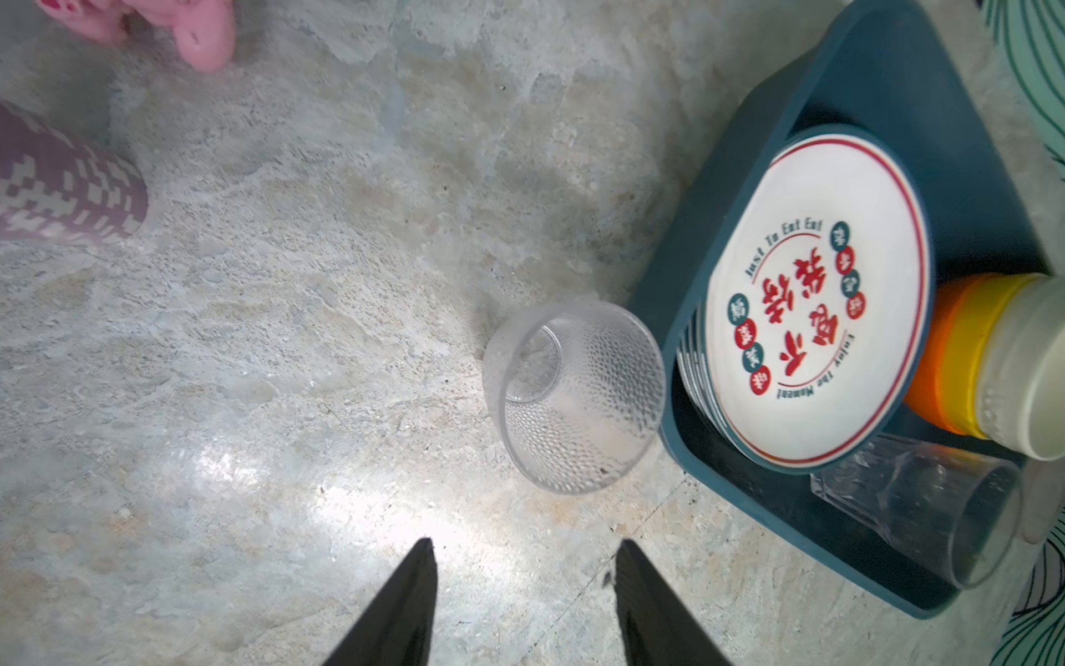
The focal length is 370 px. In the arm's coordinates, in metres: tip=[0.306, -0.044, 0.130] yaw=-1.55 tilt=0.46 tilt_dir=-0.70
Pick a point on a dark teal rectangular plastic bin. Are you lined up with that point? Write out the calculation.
Dark teal rectangular plastic bin: pixel (874, 79)
Spot straight below the gripper: (451, 412)
Gap right in the image ≈ 0.232 m
Gap up in the image ≈ 0.174 m
Image right, in the arm's axes = (cos(yaw), sin(yaw)) = (cos(-1.55), sin(-1.55)) = (0.021, -1.000)
Image up, in the arm's axes = (-sin(yaw), cos(yaw)) = (1.000, 0.021)
Move = gap right × image right + gap up × image up = 0.232 × (0.021, -1.000) + 0.174 × (1.000, 0.021) = (0.179, -0.228) m
Target = tip + move = (0.306, -0.044) + (0.179, -0.228) = (0.485, -0.272) m
Length of the move = √(0.179² + (-0.228)²) = 0.290 m
Lined up (within 0.02 m)? 0.290 ≥ 0.02, so no
